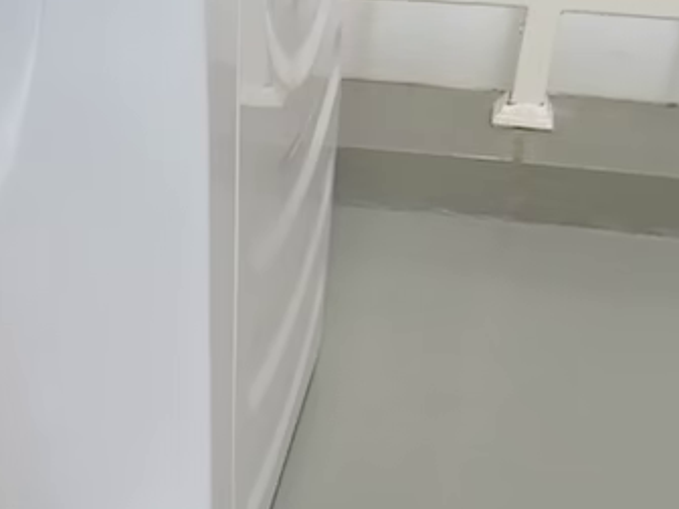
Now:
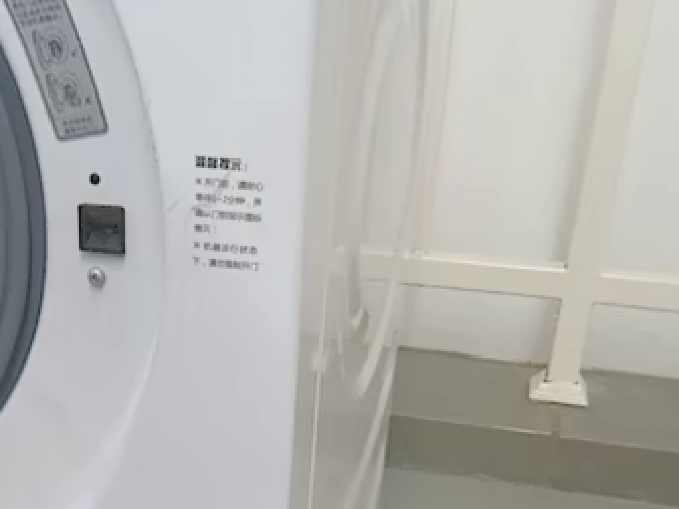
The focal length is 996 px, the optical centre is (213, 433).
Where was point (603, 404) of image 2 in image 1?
[569, 127]
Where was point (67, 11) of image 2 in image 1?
out of view
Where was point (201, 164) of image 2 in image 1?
out of view
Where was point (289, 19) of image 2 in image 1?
out of view
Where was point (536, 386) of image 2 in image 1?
[499, 110]
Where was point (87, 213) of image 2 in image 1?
out of view
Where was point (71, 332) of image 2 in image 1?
out of view
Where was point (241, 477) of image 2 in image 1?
[153, 150]
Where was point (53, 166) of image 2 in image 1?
out of view
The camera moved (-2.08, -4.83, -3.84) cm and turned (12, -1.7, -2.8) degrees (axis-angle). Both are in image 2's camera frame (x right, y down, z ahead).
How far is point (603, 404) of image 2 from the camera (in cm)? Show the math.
Match in image 1: (569, 127)
Lens distortion: small
Without the rotation = (569, 127) rotated by (-12, 1.7, 2.8) degrees = (597, 360)
Shift in y = 360 - 404 = -44 px
Pixels from centre = 360 - 433 = -73 px
Depth = (focal length · move down - pixels from centre · move ahead) / shift = (996 · (-4.83) - (-73) · (-3.84)) / (-44) = (-4810.68 - 280.32) / (-44) = -5091 / (-44) = 115.7 cm
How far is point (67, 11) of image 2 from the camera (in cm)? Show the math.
Match in image 1: out of view, so can't triangulate
Estimated depth ≈ 39.4 cm
